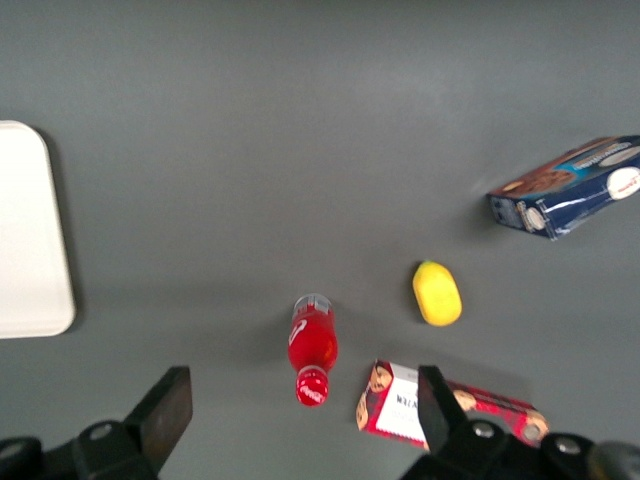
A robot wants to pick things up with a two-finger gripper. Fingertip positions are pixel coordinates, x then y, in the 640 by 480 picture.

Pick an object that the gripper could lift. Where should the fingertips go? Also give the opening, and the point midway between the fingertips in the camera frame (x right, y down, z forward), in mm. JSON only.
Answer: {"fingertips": [[285, 365], [338, 365]], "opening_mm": 50, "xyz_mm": [-12, 116, 358]}

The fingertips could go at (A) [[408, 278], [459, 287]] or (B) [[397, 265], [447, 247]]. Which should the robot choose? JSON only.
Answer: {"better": "A", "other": "slips"}

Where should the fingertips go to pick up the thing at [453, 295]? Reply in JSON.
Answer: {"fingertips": [[407, 298], [457, 281]]}

